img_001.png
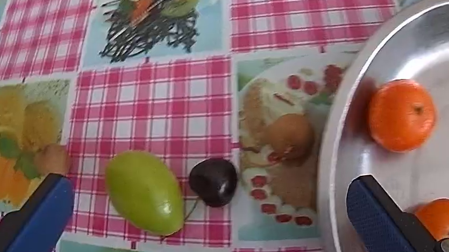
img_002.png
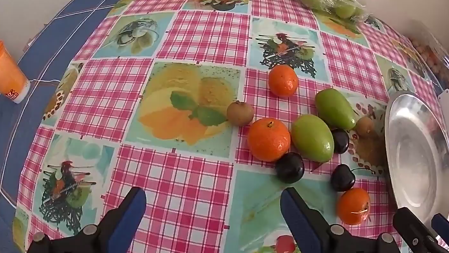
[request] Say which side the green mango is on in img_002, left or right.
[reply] right
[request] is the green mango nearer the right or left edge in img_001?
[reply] left
